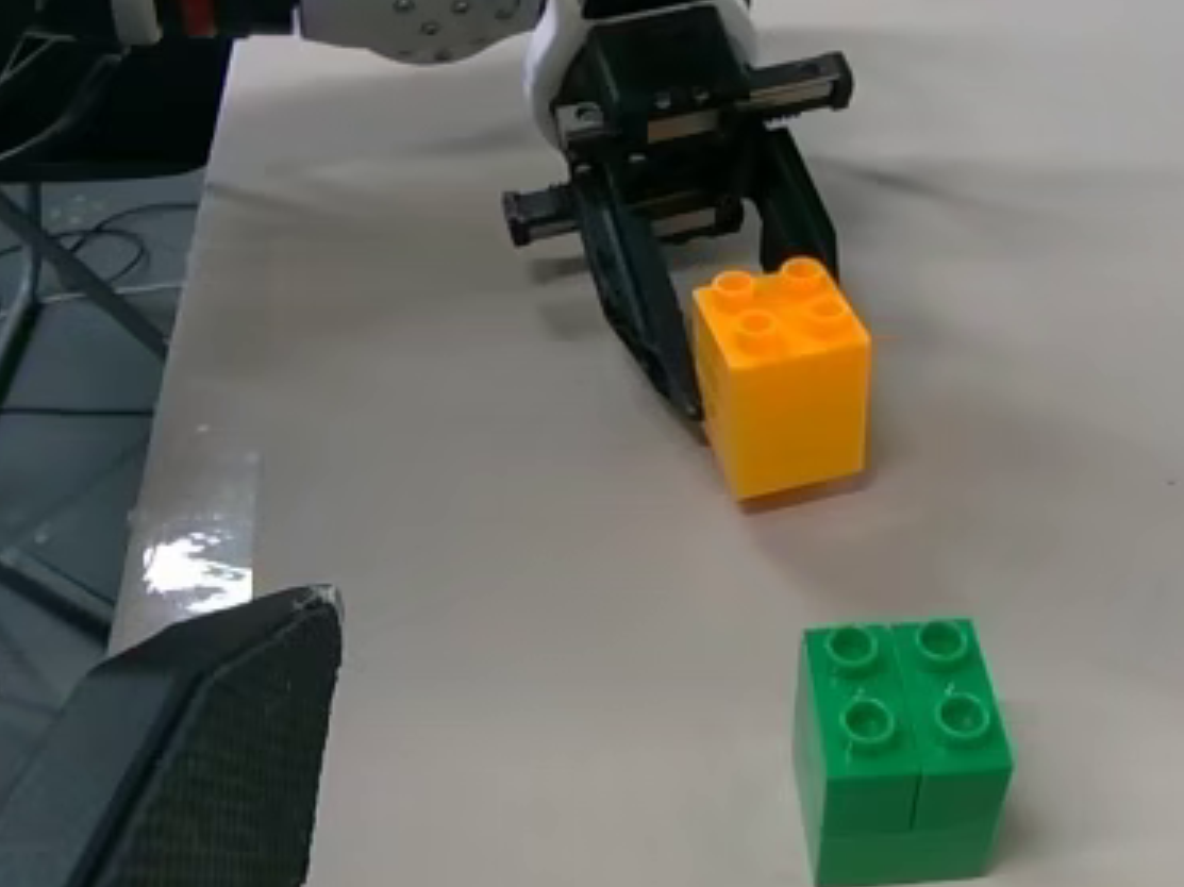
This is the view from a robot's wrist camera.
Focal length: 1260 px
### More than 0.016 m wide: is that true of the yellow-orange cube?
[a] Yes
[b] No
[a] Yes

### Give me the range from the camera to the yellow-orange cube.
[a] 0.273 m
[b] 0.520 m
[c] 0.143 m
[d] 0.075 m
[a] 0.273 m

